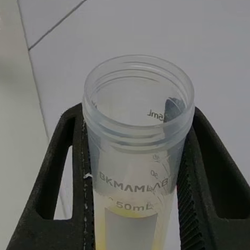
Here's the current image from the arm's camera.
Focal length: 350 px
The depth of pixel 76,133 is 113 mm.
The estimated distance from pixel 203,100 to the tube located at 137,145 is 254 mm.
The distance between the lens and the tube located at 137,145 is 99 mm.
As far as I can tell, pixel 232,105 is 324 mm from the camera.
Relative to the camera, pixel 5,198 sits at a depth of 385 mm.
